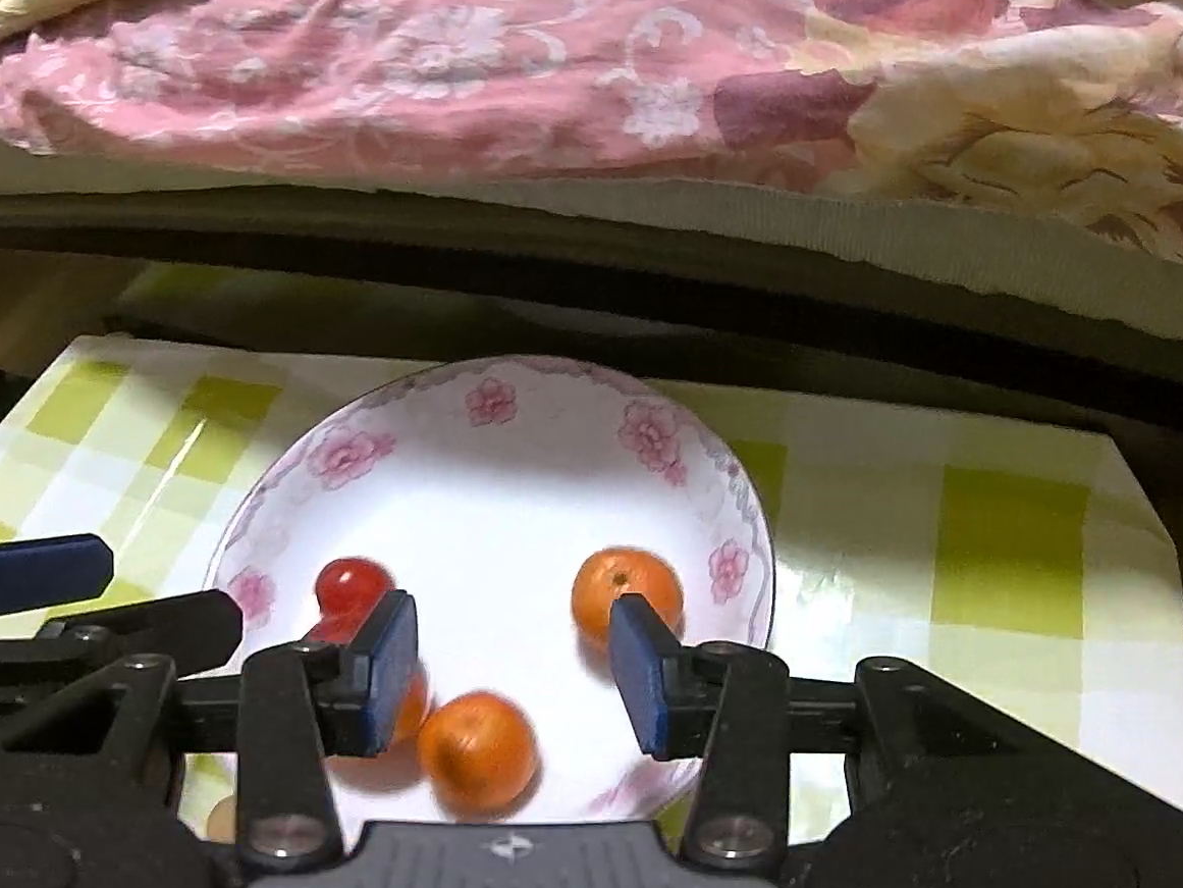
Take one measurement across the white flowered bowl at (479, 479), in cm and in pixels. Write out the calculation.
Physical size: about 12.4 cm
Edges: (436, 697), (612, 371)
Size in the image = sqrt((612 - 436)^2 + (697 - 371)^2) = 370 px
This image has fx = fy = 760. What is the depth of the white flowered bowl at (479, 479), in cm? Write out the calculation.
Depth = focal length * physical size / size in the image = 760 * 12.4 / 370 = 25.5 cm
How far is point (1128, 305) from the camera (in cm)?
17.1
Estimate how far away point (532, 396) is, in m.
0.274
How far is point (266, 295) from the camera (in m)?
0.342
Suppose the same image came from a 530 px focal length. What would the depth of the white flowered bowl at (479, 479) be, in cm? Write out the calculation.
Depth = focal length * physical size / size in the image = 530 * 12.4 / 370 = 17.8 cm
